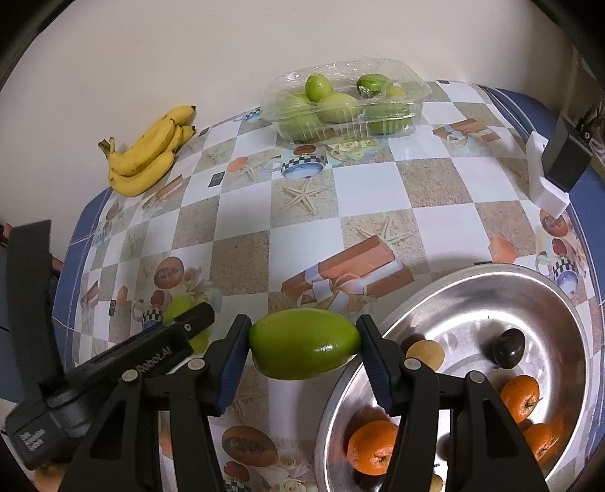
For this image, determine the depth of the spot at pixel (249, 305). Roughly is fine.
20 cm
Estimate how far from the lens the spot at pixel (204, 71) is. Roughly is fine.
26 cm
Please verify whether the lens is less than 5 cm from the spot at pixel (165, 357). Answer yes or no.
no
